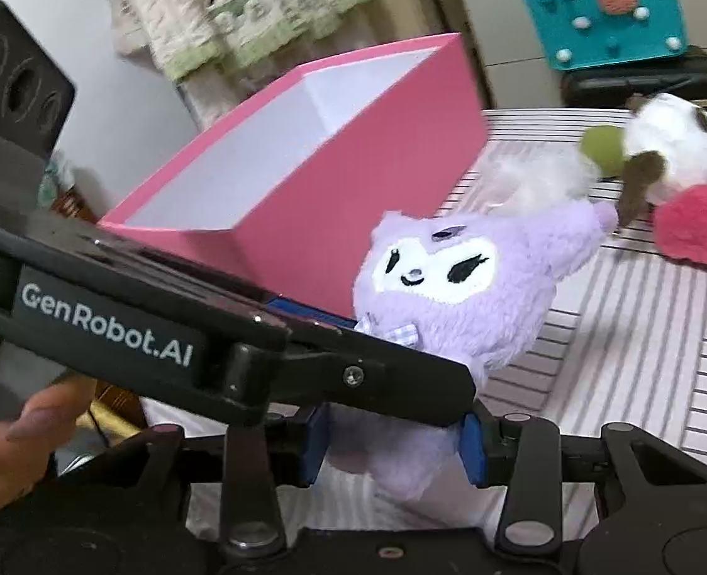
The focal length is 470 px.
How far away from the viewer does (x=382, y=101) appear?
11.13 inches

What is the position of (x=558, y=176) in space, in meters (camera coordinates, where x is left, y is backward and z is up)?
(-0.123, -0.260, 0.068)

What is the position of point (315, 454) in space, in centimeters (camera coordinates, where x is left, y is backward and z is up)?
(1.0, -11.5, -4.3)

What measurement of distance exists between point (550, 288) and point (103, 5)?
5.231 feet

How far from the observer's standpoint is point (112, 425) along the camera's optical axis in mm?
861

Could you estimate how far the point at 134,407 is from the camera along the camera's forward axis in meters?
1.061

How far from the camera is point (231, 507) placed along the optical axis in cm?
7.0

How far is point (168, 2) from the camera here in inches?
29.50

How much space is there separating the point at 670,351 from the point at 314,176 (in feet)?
0.675

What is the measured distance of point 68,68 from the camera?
43.92 inches

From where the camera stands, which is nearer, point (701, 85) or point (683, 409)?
point (683, 409)

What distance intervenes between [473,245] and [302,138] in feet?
1.276

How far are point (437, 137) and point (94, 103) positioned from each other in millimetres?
1314

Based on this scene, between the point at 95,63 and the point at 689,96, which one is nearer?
the point at 689,96

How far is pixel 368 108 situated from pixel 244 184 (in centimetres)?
20.8

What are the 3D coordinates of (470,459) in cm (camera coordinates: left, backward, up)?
(-3.0, -11.3, -4.5)

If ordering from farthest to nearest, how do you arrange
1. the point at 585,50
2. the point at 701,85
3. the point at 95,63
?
the point at 95,63, the point at 585,50, the point at 701,85

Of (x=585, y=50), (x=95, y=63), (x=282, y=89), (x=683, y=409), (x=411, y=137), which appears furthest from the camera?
(x=95, y=63)

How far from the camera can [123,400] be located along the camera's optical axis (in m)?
1.050

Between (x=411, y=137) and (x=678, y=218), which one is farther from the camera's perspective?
(x=411, y=137)

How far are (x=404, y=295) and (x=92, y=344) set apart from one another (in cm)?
9.9

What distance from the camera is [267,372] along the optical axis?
75mm

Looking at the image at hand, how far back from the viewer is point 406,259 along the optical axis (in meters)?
0.158
